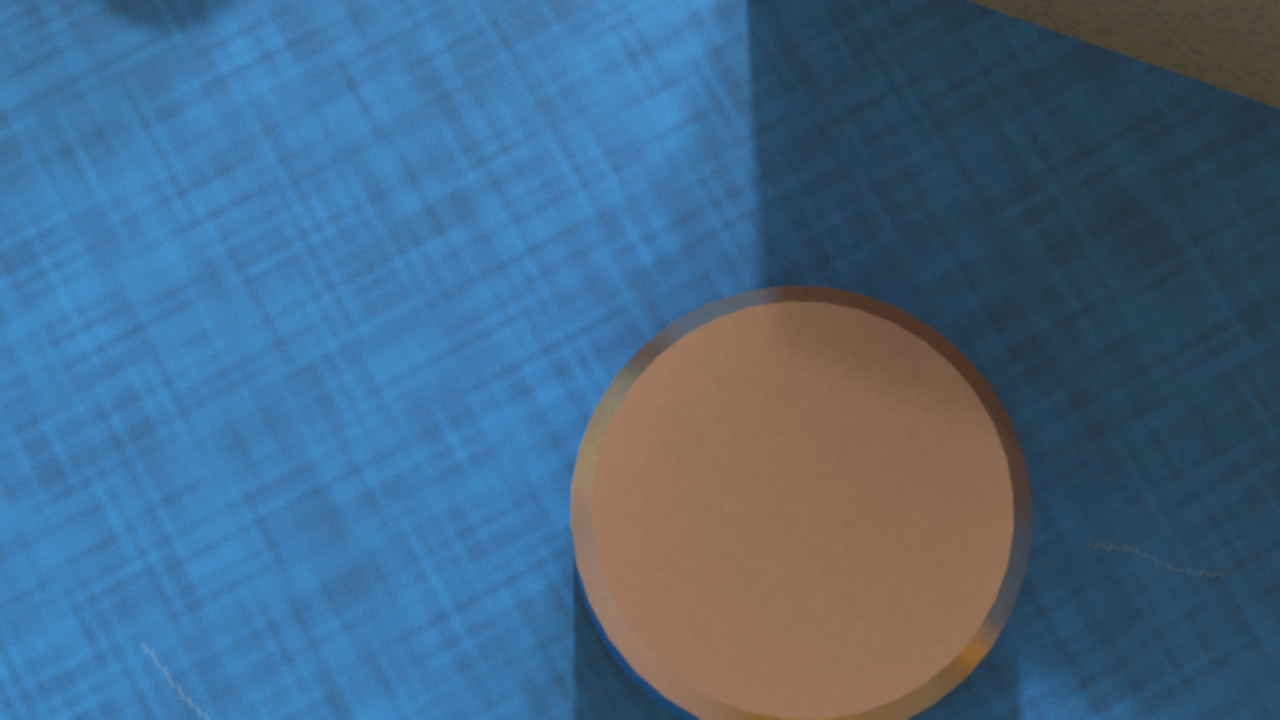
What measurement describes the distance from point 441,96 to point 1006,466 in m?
0.14

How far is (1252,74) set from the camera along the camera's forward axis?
46.7 cm

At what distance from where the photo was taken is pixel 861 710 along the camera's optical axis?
417mm

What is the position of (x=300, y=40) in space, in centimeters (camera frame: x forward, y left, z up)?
(47.9, 7.0, 6.6)

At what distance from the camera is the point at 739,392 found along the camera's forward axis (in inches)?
16.89

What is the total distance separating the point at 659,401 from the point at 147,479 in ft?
0.35

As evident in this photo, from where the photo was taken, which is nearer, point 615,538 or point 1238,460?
point 615,538

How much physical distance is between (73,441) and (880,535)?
16.1 centimetres

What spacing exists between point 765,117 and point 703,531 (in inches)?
3.85

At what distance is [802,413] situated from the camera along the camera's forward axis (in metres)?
0.43

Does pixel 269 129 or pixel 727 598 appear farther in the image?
pixel 269 129

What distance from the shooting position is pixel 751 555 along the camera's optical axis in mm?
423

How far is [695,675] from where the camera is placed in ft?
1.37

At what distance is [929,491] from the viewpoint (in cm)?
42.5

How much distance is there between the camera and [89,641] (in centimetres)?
45.3

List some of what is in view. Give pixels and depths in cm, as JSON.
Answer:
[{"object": "can", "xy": [799, 511], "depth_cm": 42.4}]

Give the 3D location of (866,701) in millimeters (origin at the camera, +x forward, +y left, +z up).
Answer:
(417, -41, -61)
